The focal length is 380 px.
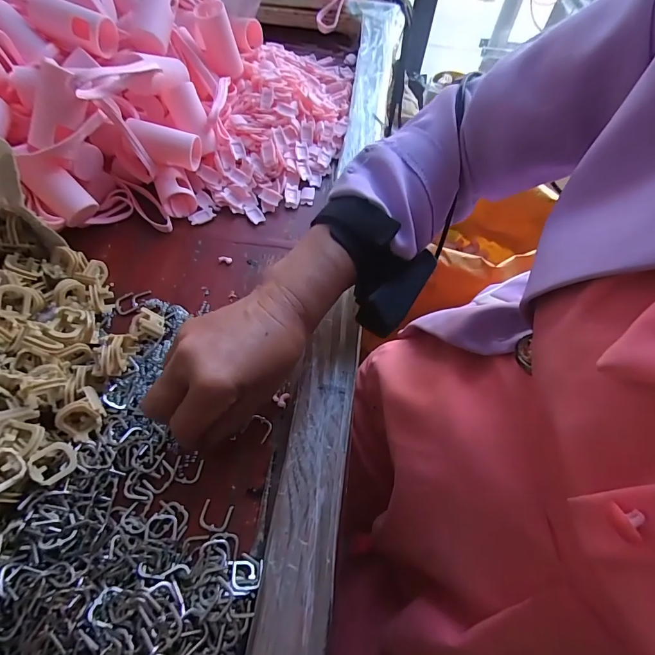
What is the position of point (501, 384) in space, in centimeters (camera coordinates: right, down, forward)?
(12.3, 4.0, 27.2)

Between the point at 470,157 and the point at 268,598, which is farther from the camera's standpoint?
the point at 470,157

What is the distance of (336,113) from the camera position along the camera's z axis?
0.434 m

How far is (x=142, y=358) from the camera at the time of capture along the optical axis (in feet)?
0.967

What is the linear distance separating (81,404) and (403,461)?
9.27 inches

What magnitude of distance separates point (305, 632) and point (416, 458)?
0.443 feet

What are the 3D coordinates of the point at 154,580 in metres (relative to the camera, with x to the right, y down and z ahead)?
(-0.099, 0.145, 0.219)

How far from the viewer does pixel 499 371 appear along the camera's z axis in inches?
11.02

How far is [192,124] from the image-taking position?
36.9cm

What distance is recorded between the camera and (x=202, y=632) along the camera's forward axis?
209 mm

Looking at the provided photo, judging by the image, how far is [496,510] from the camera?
246mm

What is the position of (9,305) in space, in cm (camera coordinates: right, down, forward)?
(-23.7, -1.6, 28.6)

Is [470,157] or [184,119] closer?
[470,157]

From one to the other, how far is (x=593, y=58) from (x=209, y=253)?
29.7 cm

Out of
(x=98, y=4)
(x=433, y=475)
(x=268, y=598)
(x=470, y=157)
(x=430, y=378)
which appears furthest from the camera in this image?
(x=98, y=4)

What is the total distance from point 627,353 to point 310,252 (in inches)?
6.73

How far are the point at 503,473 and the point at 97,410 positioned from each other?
0.889 feet

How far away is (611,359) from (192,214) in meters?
0.351

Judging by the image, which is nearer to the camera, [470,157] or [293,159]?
[470,157]

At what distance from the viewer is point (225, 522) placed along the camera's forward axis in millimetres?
245

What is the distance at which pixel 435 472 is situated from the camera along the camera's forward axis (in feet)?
0.922

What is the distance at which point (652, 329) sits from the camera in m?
0.131

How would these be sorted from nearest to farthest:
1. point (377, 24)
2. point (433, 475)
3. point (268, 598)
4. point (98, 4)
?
point (268, 598) → point (433, 475) → point (98, 4) → point (377, 24)
